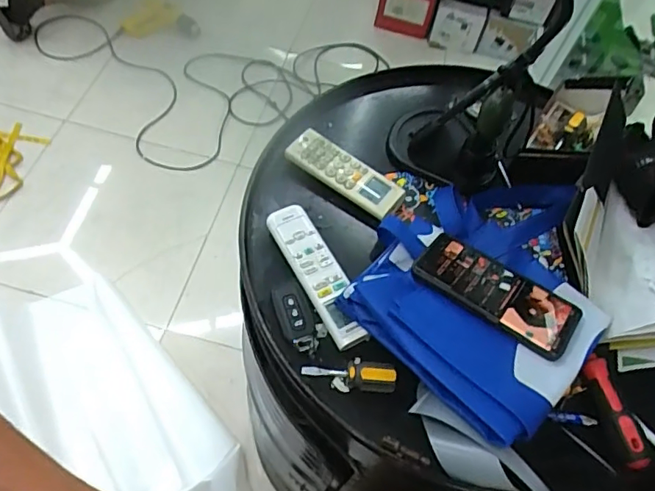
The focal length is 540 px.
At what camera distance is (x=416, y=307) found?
0.541m

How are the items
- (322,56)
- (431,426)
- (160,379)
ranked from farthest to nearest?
(322,56)
(160,379)
(431,426)

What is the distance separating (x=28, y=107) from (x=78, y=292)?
80.6 centimetres

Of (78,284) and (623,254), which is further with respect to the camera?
(78,284)

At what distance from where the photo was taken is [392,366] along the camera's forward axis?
1.756 ft

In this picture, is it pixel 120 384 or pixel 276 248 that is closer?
pixel 276 248

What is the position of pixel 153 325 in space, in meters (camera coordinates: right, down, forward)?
(-0.495, 0.229, 1.525)

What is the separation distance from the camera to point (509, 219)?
654 mm

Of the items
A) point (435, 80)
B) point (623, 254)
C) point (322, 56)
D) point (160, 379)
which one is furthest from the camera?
point (322, 56)

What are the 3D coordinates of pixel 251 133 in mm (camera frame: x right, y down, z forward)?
(-252, -369, 1769)

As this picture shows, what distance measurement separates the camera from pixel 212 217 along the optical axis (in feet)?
5.591

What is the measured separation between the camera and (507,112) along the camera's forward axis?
0.591 meters

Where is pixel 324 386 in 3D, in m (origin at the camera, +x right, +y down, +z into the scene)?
(-0.003, 0.142, 0.542)

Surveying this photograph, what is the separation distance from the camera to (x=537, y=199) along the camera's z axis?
66.1 cm

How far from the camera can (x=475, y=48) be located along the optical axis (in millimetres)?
2071

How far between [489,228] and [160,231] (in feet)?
4.179

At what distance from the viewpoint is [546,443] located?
514 mm

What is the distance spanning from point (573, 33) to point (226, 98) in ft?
3.910

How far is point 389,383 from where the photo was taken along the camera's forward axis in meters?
0.524

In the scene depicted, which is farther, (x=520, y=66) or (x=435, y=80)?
(x=435, y=80)

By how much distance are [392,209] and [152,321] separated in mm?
1086

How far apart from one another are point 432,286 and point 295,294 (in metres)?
0.146

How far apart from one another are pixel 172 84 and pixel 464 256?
1.540m
